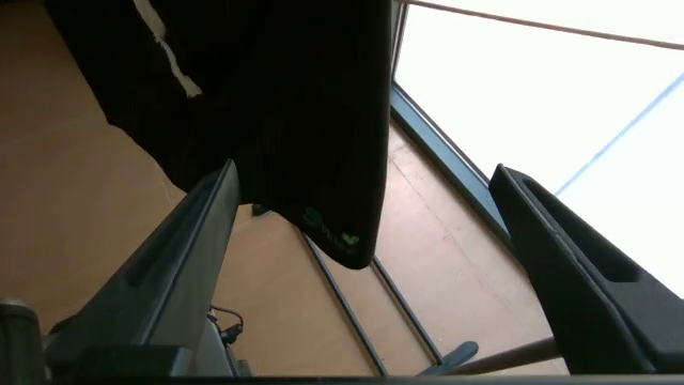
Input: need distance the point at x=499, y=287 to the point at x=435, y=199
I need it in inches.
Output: Approximately 14.2in.
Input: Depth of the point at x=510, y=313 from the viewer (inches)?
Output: Maybe 42.1in.
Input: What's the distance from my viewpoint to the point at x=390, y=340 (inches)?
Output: Somewhere near 40.8in.
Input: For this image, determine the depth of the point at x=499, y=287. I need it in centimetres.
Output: Approximately 111.0cm.
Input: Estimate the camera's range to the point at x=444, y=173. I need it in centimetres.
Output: Around 130.4cm.
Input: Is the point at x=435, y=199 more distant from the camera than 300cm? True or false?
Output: false
